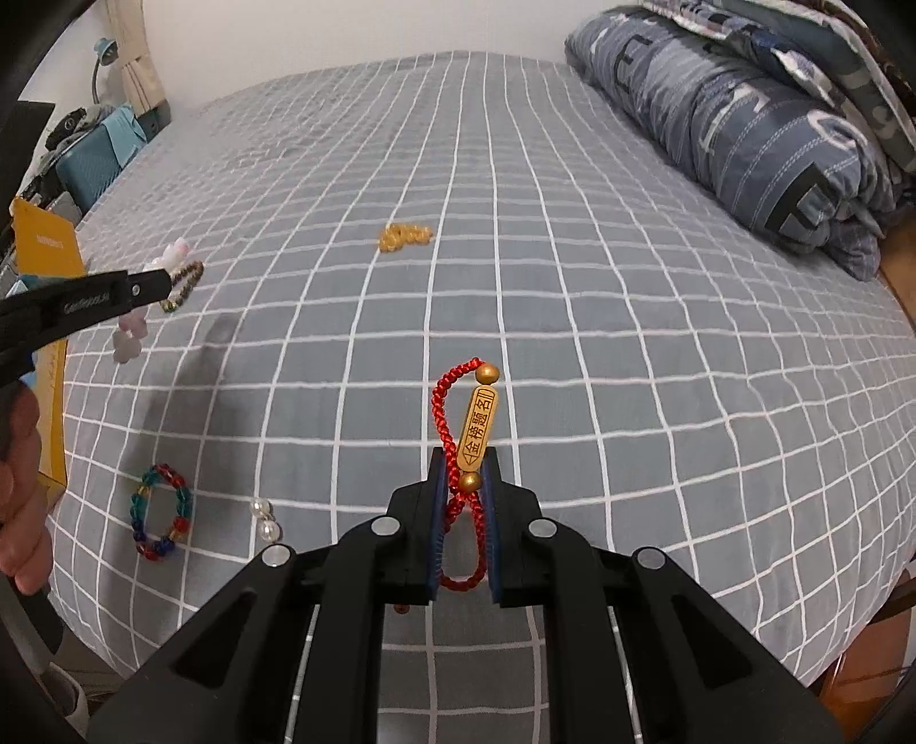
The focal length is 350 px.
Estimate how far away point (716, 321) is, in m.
0.234
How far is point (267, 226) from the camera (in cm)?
31.3
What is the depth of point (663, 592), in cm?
4.9
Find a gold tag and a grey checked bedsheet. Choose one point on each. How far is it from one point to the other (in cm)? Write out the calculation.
Gold tag: at (481, 409), depth ≈ 11.4 cm
Grey checked bedsheet: at (707, 396), depth ≈ 20.1 cm
Gap in the image plane ≈ 16.0 cm
Depth gap = 20.1 − 11.4 = 8.7 cm
Total distance = √(gap in the image plane² + depth gap²) = √(16.0² + 8.7²) = 18.2 cm
